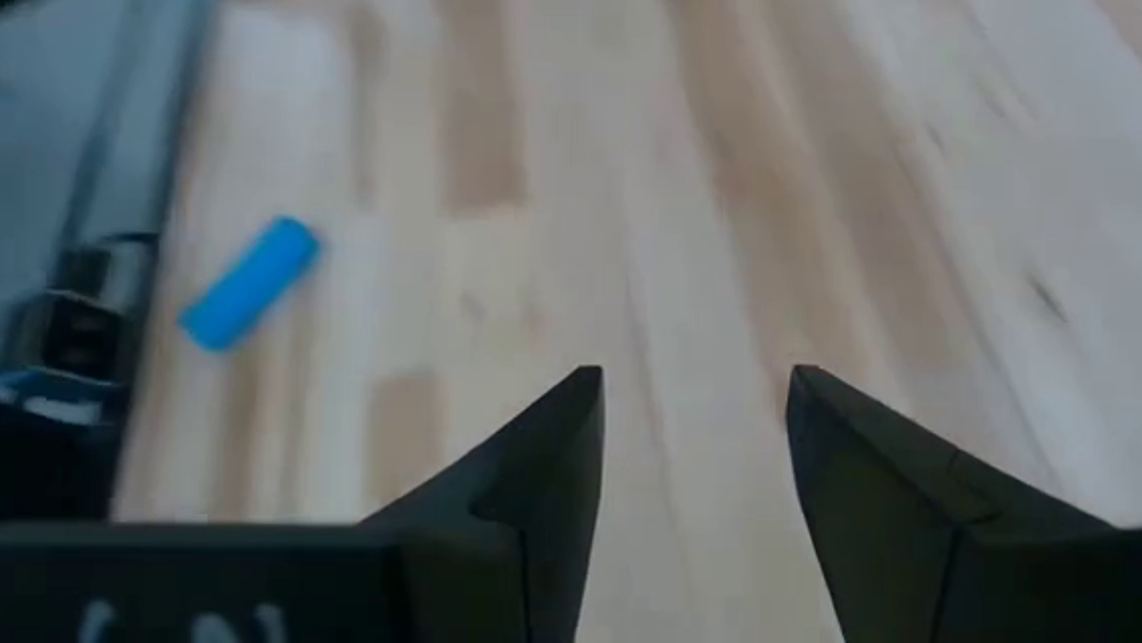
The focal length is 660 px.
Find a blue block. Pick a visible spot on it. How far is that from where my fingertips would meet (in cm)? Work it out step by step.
Where the fingertips would meet: at (694, 394), depth ≈ 10.9 cm
Blue block: at (278, 256), depth ≈ 33.7 cm
Forward = object depth − fingertip depth = 33.7 − 10.9 = 22.8 cm
Right of the fingertips ≈ -19.3 cm
Down from the fingertips ≈ -3.2 cm
Distance = √(forward² + right² + down²) = √(22.8² + (-19.3)² + (-3.2)²) = 30.0 cm
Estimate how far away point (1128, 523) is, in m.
0.19
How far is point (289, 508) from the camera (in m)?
0.28
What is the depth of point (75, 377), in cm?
32.4
